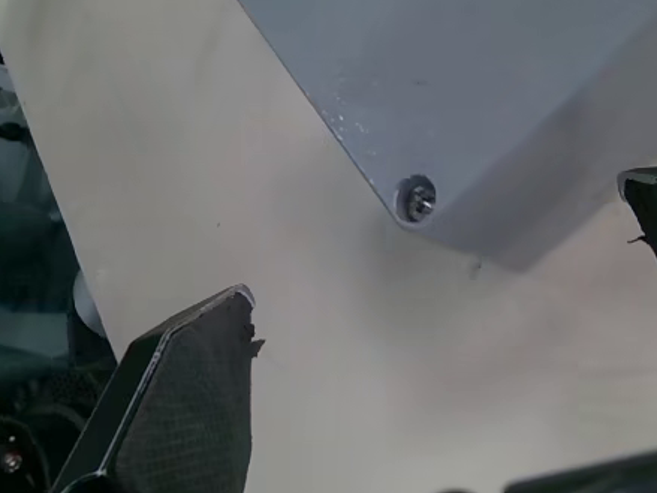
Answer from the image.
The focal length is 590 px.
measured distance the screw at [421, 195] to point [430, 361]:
55 mm
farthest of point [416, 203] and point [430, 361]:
point [430, 361]
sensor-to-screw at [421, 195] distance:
90 mm
